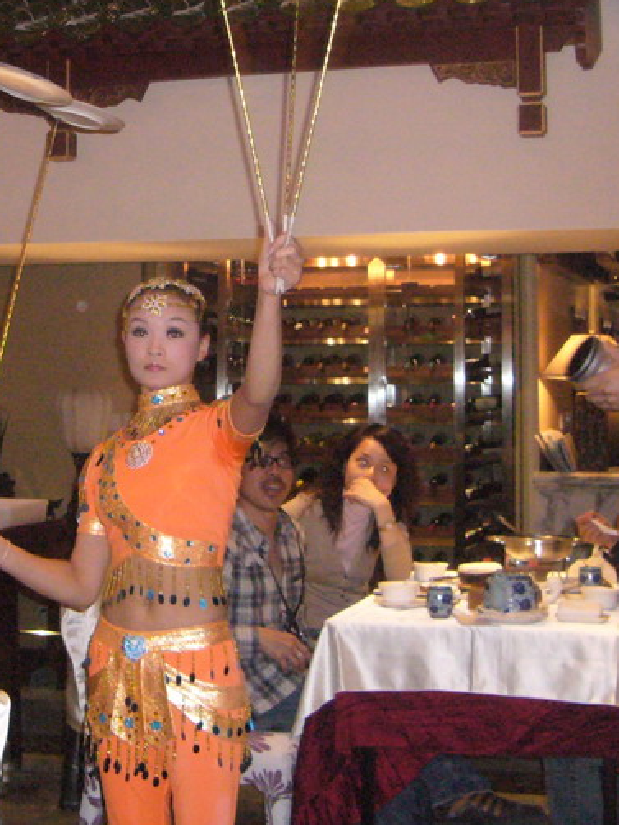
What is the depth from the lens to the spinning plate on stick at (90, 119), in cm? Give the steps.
Edges: (48, 108), (121, 130)
Physical size across the line of sight ≈ 16.4 cm
Size in pixels = √((121 - 48)² + (130 - 108)²) = 76 px
Focal length ≈ 1340 px
Depth = focal length × physical size / size in pixels = 1340 × 16.4 / 76 = 289.2 cm
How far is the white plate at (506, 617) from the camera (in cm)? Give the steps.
Edges: (452, 615), (547, 618)
Physical size across the line of sight ≈ 24.9 cm
Size in pixels = √((547 - 452)² + (618 - 615)²) = 95 px
Depth = focal length × physical size / size in pixels = 1340 × 24.9 / 95 = 351.2 cm
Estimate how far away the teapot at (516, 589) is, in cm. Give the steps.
Edges: (484, 592), (541, 592)
Physical size across the line of sight ≈ 14.9 cm
Size in pixels = 541 - 484 = 57 px
Depth = focal length × physical size / size in pixels = 1340 × 14.9 / 57 = 350.3 cm
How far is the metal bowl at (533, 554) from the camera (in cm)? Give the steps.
Edges: (491, 539), (575, 539)
Physical size across the line of sight ≈ 24.8 cm
Size in pixels = 575 - 491 = 84 px
Depth = focal length × physical size / size in pixels = 1340 × 24.8 / 84 = 395.6 cm
